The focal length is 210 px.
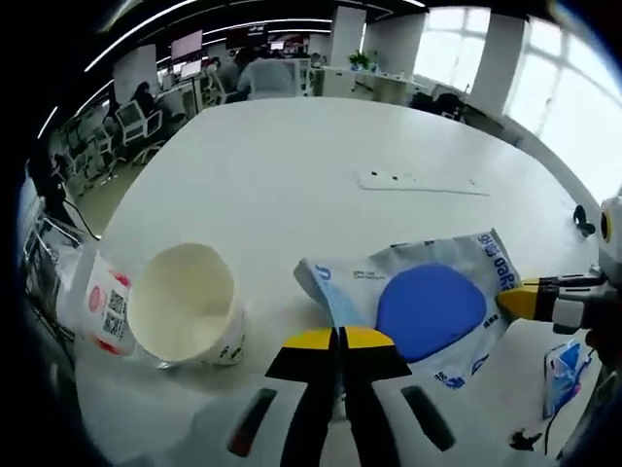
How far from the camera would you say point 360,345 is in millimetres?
85

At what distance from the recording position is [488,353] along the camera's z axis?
4.64 inches

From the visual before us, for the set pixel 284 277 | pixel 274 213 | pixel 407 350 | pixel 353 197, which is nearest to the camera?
pixel 407 350

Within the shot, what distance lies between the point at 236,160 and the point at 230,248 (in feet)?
0.63

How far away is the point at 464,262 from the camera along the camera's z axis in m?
0.17

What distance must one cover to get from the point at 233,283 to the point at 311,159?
277 mm

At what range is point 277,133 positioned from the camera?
38.3cm

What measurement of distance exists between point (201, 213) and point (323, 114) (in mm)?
434

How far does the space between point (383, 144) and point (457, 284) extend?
1.109 ft

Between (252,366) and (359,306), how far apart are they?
0.10 metres

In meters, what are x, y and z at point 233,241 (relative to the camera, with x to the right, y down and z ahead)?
(-0.104, 0.002, 0.203)

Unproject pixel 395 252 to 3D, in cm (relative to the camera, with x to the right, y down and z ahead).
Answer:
(5.6, 1.1, 17.5)

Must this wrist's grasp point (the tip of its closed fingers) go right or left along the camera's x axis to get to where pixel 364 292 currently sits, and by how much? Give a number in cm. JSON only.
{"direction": "right", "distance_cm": 2.8}

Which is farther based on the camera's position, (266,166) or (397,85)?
(397,85)

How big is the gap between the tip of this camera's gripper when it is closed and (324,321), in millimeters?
41

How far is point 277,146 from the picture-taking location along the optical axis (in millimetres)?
344

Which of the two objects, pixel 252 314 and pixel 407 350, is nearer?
pixel 407 350

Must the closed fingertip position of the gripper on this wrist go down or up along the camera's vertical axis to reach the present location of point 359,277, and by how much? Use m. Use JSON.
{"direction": "up", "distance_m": 0.022}

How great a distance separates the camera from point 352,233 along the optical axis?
22.6 cm

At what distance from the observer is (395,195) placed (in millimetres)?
279

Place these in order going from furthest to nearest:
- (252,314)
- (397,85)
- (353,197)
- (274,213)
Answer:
(397,85) > (353,197) > (274,213) > (252,314)

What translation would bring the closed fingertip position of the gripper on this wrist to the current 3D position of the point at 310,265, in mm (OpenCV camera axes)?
(-11, -34, 15)

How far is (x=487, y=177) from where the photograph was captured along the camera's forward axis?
38.6 cm

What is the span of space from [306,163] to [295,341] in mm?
277

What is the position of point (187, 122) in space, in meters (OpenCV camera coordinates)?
(-2.091, -1.713, 2.066)

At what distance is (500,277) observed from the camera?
0.15 metres

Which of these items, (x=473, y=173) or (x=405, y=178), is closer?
(x=405, y=178)
